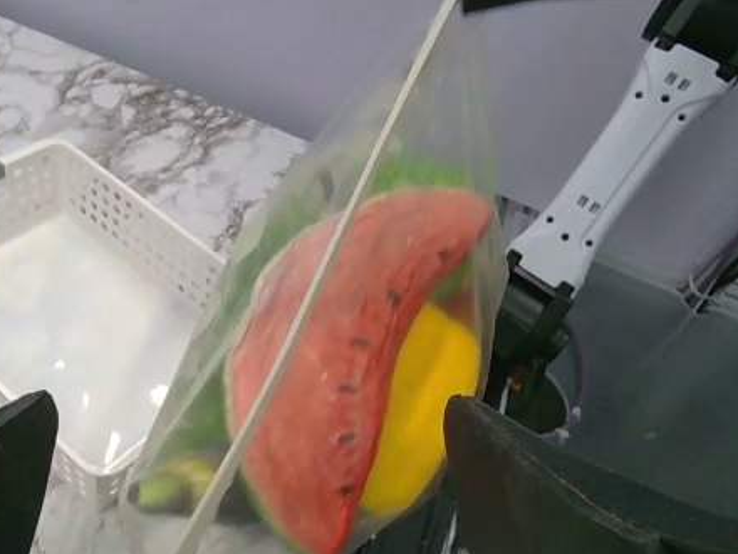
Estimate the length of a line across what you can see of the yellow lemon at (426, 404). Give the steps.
Actual size ≈ 7.5 cm
Endpoints: (390, 514), (454, 320)
Apparent size = √((454 − 390)² + (514 − 320)²) = 204 px
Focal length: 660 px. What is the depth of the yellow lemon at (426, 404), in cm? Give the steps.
Depth = focal length × actual size ÷ apparent size = 660 × 7.5 ÷ 204 = 24.3 cm
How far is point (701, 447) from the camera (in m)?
0.648
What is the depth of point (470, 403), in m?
0.137
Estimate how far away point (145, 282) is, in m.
0.626
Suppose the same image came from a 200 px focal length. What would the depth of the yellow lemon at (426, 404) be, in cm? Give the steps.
Depth = focal length × actual size ÷ apparent size = 200 × 7.5 ÷ 204 = 7.4 cm
